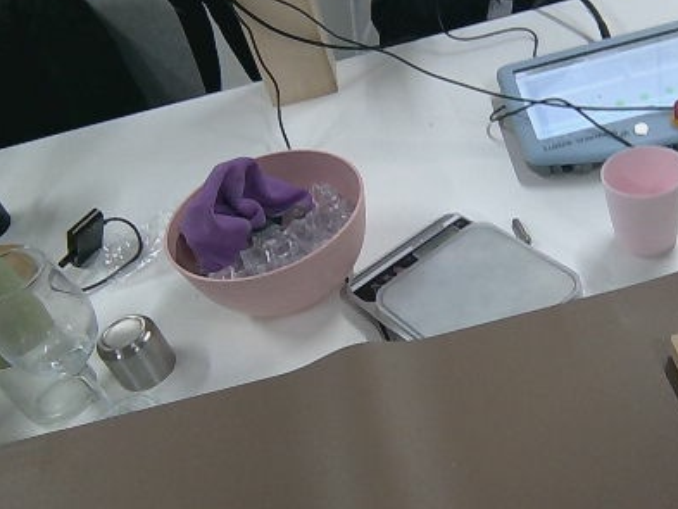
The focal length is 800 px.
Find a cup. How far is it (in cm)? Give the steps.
Position in the image: (642, 176)
Edge pixels: (644, 147), (644, 256)
Span in the image = 256 − 147 = 109 px
Actual span ≈ 10.0 cm
Distance from the camera = focal length × actual span ÷ span in the image = 800 × 10.0 ÷ 109 = 73.4 cm
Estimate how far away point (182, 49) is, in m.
1.265
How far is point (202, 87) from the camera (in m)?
1.310
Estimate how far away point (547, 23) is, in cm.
113.7
